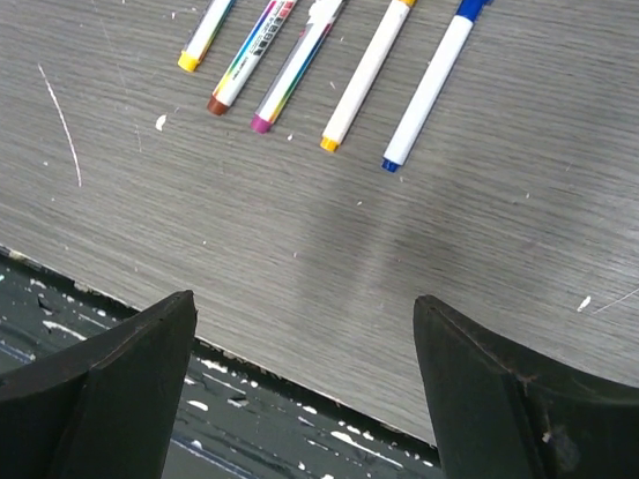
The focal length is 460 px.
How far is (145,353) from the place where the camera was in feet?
0.342

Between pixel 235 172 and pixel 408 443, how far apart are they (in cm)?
17.2

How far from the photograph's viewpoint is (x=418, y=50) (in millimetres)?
209

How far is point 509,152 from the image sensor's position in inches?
8.02

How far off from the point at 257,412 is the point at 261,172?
139 mm

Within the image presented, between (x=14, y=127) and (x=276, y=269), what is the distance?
0.667ft

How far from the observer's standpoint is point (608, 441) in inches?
2.11

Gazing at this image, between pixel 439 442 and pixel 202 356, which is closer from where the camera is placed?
pixel 439 442

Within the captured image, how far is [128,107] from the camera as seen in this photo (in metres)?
0.262

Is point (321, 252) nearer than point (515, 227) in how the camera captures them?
No

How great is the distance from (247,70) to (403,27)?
0.257 feet

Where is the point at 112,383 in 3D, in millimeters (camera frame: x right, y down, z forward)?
(-41, 28, 87)

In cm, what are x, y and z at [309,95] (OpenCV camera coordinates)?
(-0.5, -7.2, 22.8)

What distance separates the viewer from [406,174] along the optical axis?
0.219 meters

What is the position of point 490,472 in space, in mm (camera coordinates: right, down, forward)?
(33, 45, 87)

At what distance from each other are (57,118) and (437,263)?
0.803 feet

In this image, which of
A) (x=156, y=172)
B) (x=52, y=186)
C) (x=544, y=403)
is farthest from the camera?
(x=52, y=186)

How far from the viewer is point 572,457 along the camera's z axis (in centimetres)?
6.1

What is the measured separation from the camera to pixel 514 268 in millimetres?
209

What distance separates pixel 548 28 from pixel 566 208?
3.01 inches

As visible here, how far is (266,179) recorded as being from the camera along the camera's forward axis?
241 millimetres

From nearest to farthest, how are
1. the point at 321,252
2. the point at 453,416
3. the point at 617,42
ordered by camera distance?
the point at 453,416 → the point at 617,42 → the point at 321,252
